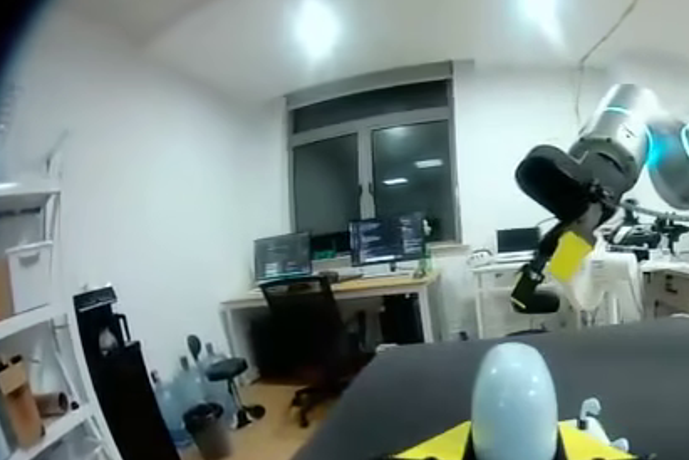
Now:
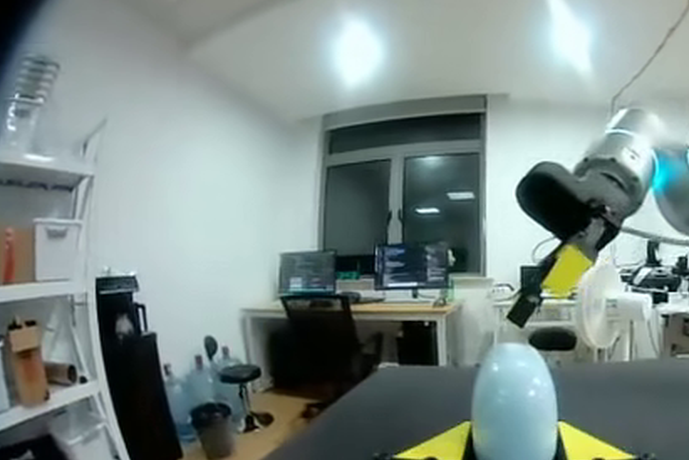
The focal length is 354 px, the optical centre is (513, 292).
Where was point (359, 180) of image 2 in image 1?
[325, 156]
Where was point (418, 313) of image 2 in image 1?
[398, 286]
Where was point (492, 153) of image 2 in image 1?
[460, 119]
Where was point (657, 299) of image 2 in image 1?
[639, 257]
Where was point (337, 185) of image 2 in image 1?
[304, 164]
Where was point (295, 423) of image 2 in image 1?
[288, 414]
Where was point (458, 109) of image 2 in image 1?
[423, 78]
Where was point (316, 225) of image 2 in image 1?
[286, 207]
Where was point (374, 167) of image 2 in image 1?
[340, 142]
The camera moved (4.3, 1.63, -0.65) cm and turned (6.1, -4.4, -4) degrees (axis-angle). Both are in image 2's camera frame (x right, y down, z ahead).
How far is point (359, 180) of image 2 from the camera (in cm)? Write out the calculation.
Match in image 1: (325, 156)
Lens distortion: too large to triangulate
Depth ≈ 294.0 cm
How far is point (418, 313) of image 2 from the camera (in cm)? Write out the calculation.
Match in image 1: (398, 286)
Lens distortion: small
Without the rotation = (398, 286) rotated by (-6.1, 4.4, 4) degrees = (426, 317)
Disparity in x = 426 − 418 = 8 px, too small to triangulate
Depth ≈ 198.5 cm
